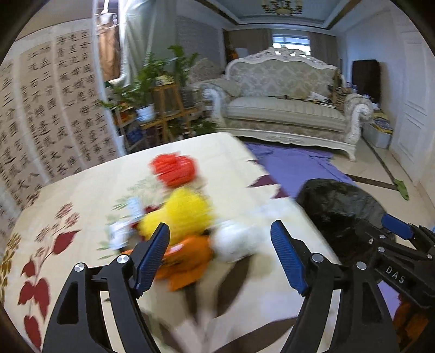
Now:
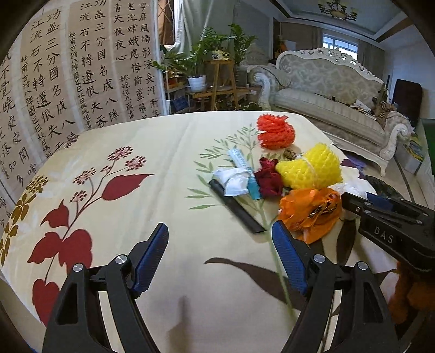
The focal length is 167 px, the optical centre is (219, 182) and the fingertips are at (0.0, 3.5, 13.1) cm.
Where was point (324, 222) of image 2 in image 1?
[191, 269]
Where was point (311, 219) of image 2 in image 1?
[161, 271]
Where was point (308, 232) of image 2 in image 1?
[170, 281]
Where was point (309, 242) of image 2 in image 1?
[175, 289]
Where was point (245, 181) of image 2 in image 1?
[126, 235]
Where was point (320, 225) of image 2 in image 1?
[186, 272]
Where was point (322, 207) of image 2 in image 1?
[167, 260]
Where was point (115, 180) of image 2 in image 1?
[59, 237]
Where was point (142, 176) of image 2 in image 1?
[74, 232]
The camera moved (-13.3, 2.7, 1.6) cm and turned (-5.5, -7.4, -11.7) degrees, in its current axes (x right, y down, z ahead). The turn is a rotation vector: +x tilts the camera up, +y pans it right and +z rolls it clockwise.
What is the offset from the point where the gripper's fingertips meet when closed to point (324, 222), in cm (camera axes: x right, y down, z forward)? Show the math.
Same point in image 1: (191, 269)
Lens distortion: too large to triangulate
Depth by eye ≈ 13.9 cm
Right of the camera ≈ 10.4 cm
Down from the camera ≈ 4.0 cm
From the fingertips = (right, down, depth) - fingertips = (10.4, 4.0, 13.9) - (0.0, 3.5, 13.1) = (10.4, 0.5, 0.8) cm
Between the fingers? no
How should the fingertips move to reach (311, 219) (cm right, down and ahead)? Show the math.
Same point in image 1: (161, 271)
Lens distortion: too large to triangulate
Depth by eye ≈ 12.9 cm
Right of the camera ≈ 8.2 cm
Down from the camera ≈ 3.3 cm
From the fingertips = (right, down, depth) - fingertips = (8.2, 3.3, 12.9) - (0.0, 3.5, 13.1) = (8.2, -0.2, -0.2) cm
Between the fingers? no
